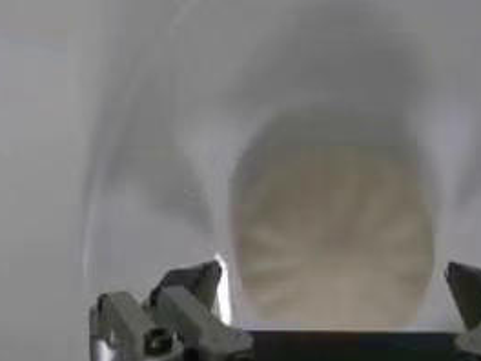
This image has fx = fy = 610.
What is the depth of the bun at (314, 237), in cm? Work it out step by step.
Real span ≈ 8.4 cm
Edge pixels: (234, 237), (432, 237)
Apparent span = 432 - 234 = 198 px
Distance from the camera = focal length * real span / apparent span = 610 * 8.4 / 198 = 25.9 cm
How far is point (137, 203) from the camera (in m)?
0.240
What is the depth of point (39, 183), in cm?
25.3
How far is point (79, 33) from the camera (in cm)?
25.4
